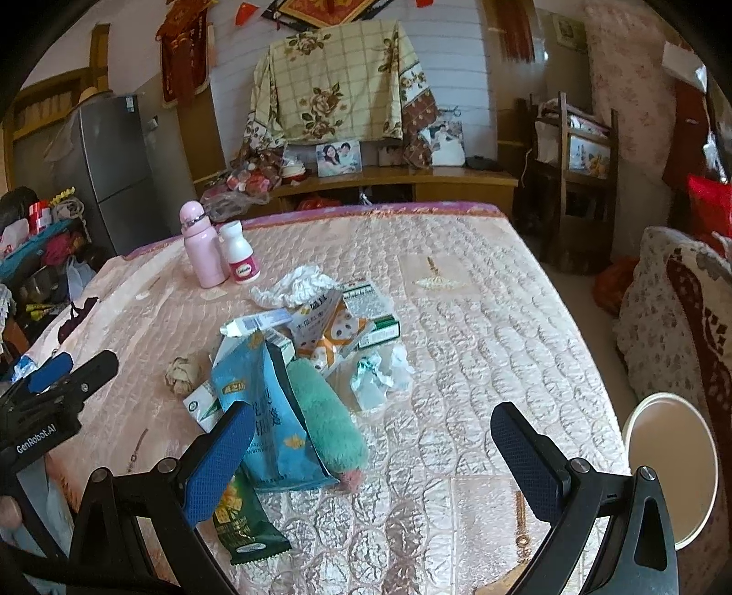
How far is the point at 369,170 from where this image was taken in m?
1.414

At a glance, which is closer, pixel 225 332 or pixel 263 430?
pixel 263 430

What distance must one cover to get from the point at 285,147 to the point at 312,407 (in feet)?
5.369

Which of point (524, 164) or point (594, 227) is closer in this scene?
point (594, 227)

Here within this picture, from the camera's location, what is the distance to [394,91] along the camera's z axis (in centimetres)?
104.5

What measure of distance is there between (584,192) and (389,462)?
151.7 centimetres

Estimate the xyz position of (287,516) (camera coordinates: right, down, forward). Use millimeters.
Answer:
(-62, 147, 175)

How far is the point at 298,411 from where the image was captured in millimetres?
175

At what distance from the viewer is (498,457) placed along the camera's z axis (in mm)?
193

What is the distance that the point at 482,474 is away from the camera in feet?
0.605

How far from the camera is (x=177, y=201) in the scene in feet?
5.569

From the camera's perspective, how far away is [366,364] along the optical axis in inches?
9.37

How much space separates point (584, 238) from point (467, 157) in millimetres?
808

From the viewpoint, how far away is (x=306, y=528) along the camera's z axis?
0.167 meters

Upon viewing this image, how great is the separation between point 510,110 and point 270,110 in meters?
1.376

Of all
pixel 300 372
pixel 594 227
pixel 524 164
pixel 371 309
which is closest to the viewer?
pixel 300 372

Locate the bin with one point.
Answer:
(670, 467)

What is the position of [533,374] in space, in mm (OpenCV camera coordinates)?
(169, 50, 250)
